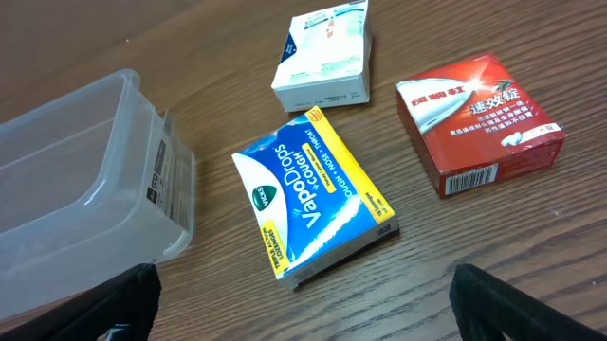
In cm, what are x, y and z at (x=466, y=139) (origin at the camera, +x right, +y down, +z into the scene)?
(10.3, -1.8, 19.0)

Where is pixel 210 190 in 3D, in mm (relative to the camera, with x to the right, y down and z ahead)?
(-82, 20, 279)

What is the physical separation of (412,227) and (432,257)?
2.2 centimetres

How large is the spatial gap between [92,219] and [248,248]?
103 mm

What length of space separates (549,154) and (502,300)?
15.3 centimetres

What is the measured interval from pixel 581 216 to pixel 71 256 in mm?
327

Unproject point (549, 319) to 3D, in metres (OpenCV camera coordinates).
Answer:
(0.049, 0.030, 0.060)

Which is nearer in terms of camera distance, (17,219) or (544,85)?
(544,85)

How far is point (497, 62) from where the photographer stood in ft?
0.70

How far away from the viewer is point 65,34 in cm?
53.9

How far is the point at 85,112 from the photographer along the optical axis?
0.26 meters

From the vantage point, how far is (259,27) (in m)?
0.41

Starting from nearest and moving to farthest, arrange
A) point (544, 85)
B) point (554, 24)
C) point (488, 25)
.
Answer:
point (544, 85), point (554, 24), point (488, 25)

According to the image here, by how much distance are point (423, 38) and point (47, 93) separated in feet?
2.03

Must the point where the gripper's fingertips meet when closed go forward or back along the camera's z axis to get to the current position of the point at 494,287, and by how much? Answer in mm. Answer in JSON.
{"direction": "back", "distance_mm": 20}

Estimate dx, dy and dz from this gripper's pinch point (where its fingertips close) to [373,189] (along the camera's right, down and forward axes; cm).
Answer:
(4.6, -2.2, 9.8)

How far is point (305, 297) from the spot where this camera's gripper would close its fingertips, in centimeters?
11.5

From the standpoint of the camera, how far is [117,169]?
18.6 centimetres

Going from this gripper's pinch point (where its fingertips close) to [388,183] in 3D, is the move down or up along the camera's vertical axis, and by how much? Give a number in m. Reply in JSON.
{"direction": "up", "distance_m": 0.025}

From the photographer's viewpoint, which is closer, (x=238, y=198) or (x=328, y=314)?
(x=328, y=314)

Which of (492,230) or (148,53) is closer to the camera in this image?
(492,230)

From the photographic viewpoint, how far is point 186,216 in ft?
0.82

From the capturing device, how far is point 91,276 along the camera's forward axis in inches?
9.87

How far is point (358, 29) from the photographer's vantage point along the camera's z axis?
0.27 metres

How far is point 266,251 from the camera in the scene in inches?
8.93

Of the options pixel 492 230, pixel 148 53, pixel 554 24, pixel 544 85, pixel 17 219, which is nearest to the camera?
pixel 492 230

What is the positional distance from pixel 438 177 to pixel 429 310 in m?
0.08
